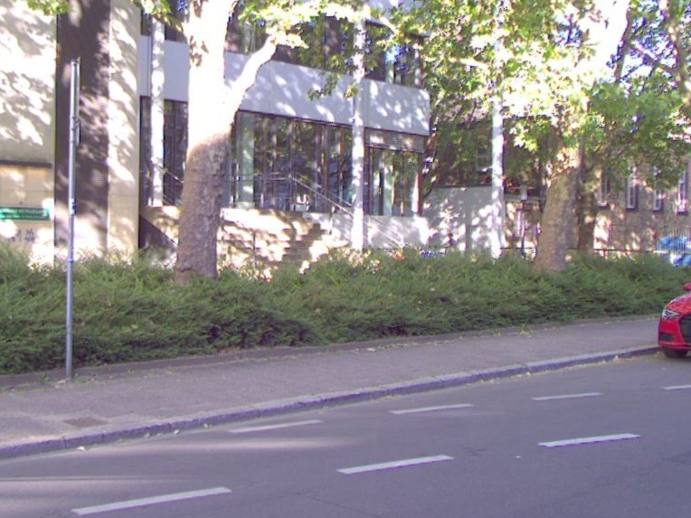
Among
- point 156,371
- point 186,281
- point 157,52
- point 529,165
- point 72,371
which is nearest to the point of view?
point 72,371

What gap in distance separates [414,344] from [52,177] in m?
8.79

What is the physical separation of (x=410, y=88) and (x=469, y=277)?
20329 mm

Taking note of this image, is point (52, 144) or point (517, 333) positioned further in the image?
point (52, 144)

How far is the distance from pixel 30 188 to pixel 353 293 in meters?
7.77

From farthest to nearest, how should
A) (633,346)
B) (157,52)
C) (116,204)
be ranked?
(157,52), (116,204), (633,346)

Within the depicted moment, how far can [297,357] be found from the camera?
1119 centimetres

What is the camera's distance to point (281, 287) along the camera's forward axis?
1366cm

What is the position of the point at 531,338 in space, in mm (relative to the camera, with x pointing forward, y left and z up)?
(14443, -2771, -1161)

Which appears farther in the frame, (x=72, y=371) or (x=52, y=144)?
(x=52, y=144)

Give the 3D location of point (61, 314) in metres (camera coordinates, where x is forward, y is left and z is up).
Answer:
(9.27, 3.03, -0.57)

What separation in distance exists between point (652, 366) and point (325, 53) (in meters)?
9.48

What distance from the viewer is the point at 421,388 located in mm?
10316

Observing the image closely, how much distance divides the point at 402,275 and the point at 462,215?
101 feet

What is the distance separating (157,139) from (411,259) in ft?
25.0

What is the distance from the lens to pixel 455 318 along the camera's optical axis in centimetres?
1454

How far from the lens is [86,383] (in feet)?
28.8

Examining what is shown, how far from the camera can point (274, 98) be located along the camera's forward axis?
29.3m

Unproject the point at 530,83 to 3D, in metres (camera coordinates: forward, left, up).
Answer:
(15.78, -3.04, 2.85)

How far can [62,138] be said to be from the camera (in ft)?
58.8

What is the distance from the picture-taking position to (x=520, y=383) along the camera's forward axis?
35.5ft

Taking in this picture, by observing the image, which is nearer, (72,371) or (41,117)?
(72,371)

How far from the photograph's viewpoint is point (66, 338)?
361 inches
